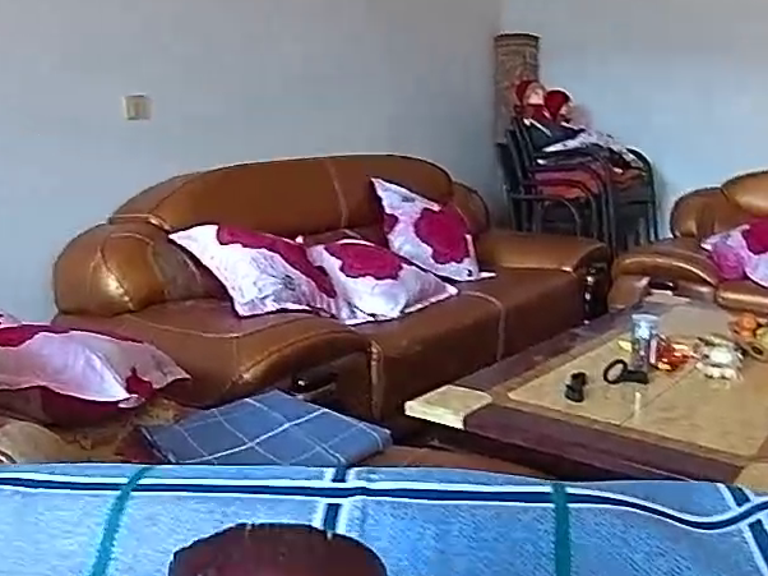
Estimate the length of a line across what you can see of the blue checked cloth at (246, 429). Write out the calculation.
Physical size ≈ 43.4 cm
Opposite edges: (142, 429), (384, 429)
Size in the image = 384 - 142 = 242 px
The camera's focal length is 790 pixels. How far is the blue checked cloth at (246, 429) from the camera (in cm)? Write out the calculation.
Depth = focal length · physical size / size in the image = 790 · 43.4 / 242 = 141.7 cm
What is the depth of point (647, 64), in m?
3.572
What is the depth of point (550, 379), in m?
1.552
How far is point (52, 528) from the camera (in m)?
0.281
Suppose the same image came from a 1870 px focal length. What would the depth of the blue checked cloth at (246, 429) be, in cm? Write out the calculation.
Depth = focal length · physical size / size in the image = 1870 · 43.4 / 242 = 335.4 cm
